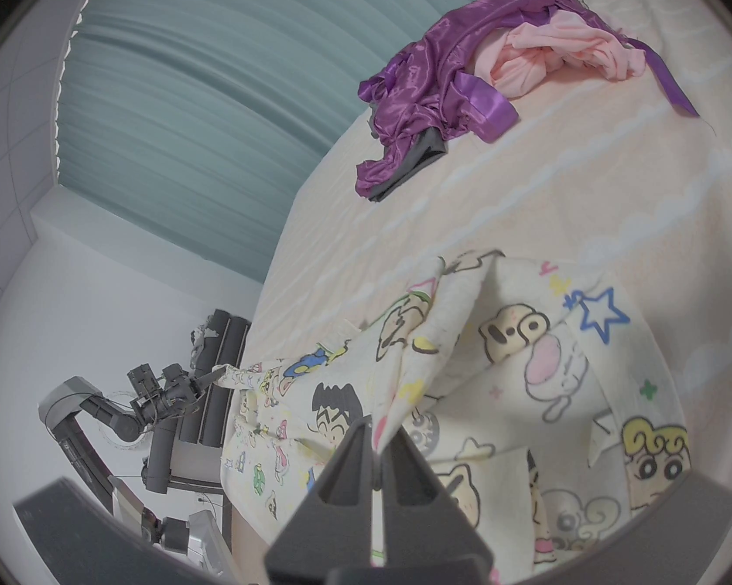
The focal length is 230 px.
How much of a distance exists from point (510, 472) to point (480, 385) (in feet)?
0.17

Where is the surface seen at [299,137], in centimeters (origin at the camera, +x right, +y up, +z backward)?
(-42.6, 99.4, -125.2)

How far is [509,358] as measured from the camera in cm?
11.0

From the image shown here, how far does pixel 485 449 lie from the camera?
0.10m

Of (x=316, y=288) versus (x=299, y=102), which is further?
(x=299, y=102)

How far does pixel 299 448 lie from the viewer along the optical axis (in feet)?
0.61

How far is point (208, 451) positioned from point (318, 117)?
2.61m

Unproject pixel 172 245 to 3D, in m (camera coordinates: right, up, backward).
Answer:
(-1.849, 0.469, -1.746)

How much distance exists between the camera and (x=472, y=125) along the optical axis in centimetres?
20.0

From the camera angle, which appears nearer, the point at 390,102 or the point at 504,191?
the point at 504,191

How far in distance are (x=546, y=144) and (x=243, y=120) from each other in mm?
1653

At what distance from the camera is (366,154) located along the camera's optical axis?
1.621 ft

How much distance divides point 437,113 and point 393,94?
81mm

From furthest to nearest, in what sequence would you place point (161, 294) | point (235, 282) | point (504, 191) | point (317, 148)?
1. point (235, 282)
2. point (161, 294)
3. point (317, 148)
4. point (504, 191)

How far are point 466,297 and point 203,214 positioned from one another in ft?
7.21

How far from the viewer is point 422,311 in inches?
4.09

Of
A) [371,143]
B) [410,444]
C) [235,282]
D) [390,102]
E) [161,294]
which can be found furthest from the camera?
[235,282]

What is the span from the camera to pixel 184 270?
1747mm

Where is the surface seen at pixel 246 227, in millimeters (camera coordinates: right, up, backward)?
(-1044, 572, -1812)

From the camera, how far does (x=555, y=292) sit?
0.10 metres

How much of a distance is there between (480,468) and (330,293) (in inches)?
10.72

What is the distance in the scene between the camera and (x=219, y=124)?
110.1 centimetres

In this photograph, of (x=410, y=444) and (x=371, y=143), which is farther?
(x=371, y=143)
